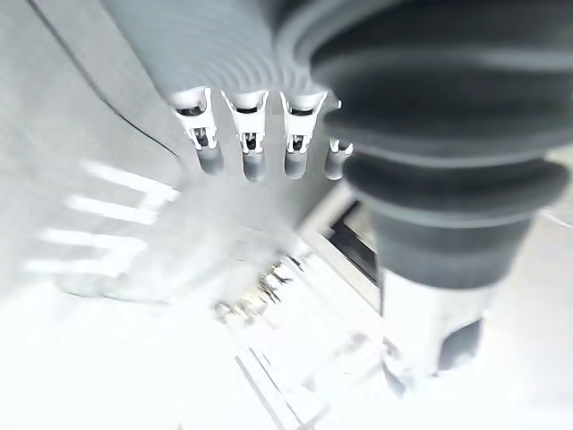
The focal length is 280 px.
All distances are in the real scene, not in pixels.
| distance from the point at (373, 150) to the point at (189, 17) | 4.5 cm |
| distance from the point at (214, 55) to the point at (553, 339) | 186.4 cm |
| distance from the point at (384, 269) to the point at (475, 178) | 7.2 cm |
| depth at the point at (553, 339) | 130.6 cm |
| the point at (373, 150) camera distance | 5.6 cm |
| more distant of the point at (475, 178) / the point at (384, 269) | the point at (384, 269) |
